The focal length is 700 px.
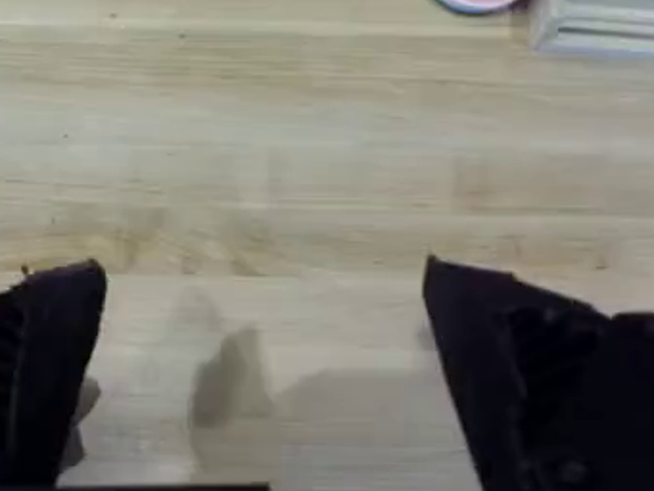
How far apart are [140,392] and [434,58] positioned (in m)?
0.309

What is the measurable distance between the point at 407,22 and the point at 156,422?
1.089 feet

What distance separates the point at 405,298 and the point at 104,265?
19.7 cm

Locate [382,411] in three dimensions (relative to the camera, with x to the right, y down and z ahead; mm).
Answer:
(33, 103, 443)

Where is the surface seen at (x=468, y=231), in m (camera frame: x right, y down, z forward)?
(0.094, -0.010, 0.481)

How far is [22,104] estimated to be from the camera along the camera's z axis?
47.2cm

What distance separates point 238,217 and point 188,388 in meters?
0.116

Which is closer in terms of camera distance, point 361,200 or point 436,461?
point 436,461

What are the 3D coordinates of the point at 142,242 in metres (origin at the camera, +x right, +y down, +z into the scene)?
(-0.122, -0.002, 0.455)

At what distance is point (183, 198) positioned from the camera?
466 mm

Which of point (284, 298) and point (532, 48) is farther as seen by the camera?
point (532, 48)

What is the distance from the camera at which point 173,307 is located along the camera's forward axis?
446 millimetres

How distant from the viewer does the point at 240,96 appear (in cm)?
49.0

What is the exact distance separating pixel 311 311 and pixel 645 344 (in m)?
0.326

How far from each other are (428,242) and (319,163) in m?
0.091

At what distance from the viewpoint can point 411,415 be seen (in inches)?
17.50

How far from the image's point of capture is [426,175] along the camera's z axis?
1.602 feet

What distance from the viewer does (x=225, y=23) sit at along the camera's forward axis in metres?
0.505

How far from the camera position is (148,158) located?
471 millimetres

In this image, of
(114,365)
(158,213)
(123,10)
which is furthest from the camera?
(123,10)

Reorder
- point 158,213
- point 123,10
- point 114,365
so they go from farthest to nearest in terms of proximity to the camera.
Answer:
1. point 123,10
2. point 158,213
3. point 114,365

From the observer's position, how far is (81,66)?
48.4 centimetres

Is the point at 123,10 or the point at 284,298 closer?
the point at 284,298
